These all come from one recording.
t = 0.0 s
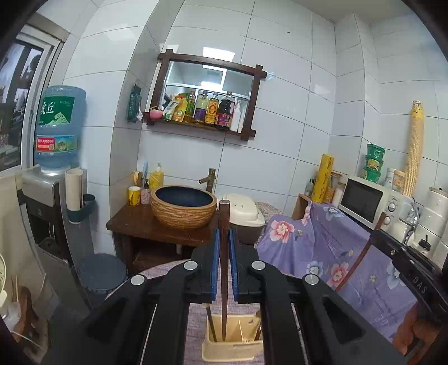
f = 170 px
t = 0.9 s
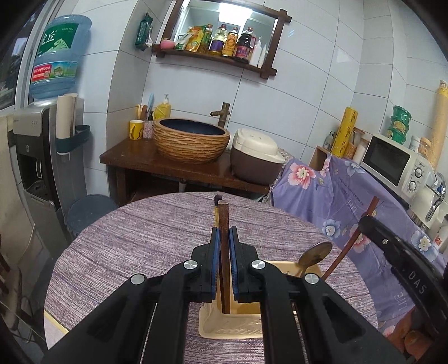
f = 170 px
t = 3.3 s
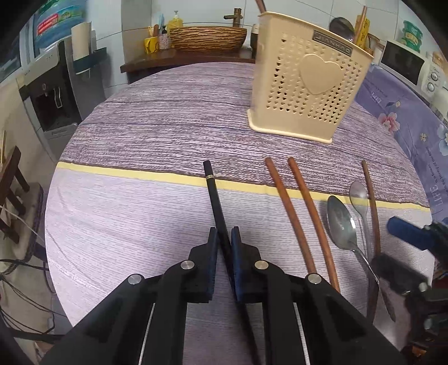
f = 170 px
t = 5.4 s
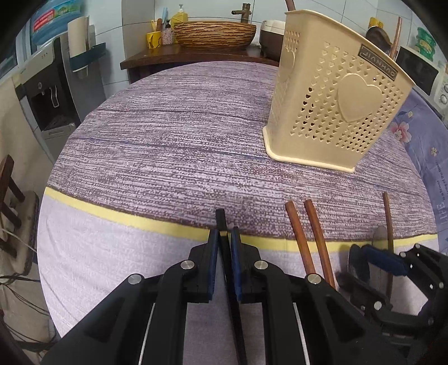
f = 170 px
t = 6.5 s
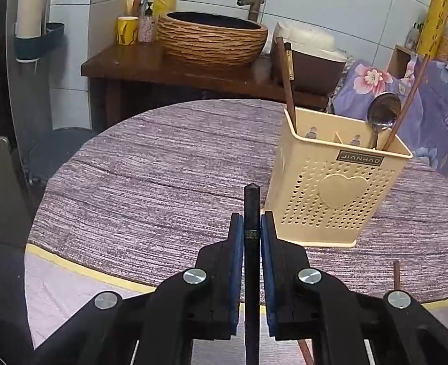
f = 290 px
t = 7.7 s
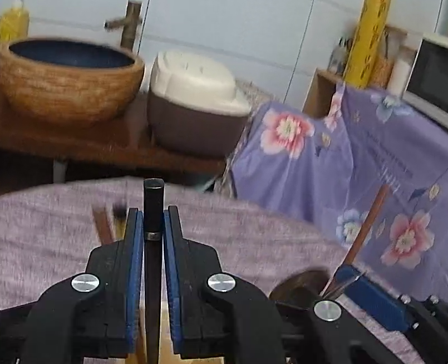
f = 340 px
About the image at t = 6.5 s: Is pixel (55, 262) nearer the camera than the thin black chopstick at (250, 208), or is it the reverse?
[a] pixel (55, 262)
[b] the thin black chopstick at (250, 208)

b

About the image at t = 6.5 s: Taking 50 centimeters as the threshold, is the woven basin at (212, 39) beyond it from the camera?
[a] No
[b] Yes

b

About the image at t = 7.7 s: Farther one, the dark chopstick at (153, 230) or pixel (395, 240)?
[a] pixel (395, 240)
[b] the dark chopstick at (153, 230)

a

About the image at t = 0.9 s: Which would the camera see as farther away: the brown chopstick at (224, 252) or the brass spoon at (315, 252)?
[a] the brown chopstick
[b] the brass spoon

b

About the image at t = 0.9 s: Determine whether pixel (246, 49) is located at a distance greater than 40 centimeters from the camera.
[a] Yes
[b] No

a

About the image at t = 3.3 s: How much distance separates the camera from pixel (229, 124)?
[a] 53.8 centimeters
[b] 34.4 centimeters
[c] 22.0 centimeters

c

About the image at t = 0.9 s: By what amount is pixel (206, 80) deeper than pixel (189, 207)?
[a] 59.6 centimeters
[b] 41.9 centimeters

b

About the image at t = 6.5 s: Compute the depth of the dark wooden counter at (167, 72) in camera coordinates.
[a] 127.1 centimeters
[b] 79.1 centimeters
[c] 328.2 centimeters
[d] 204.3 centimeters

b

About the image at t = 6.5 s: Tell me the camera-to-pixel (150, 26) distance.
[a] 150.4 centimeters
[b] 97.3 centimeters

b

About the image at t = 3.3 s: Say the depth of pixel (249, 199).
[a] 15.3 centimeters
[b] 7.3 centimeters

a

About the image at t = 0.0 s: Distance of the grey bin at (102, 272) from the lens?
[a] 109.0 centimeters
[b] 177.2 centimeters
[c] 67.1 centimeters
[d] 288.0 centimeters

c

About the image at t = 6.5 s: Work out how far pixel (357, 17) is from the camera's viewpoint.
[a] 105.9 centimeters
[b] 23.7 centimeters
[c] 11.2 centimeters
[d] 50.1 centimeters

a

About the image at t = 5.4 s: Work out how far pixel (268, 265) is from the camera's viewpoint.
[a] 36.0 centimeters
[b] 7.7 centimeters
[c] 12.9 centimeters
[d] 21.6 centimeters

b

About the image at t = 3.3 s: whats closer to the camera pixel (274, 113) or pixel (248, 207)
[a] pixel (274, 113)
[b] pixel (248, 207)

b

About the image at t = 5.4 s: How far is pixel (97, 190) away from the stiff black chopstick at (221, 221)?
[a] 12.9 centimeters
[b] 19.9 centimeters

a

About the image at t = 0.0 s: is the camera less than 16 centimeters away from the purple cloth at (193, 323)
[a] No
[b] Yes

a

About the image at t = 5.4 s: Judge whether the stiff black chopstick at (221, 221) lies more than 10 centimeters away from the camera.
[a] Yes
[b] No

a

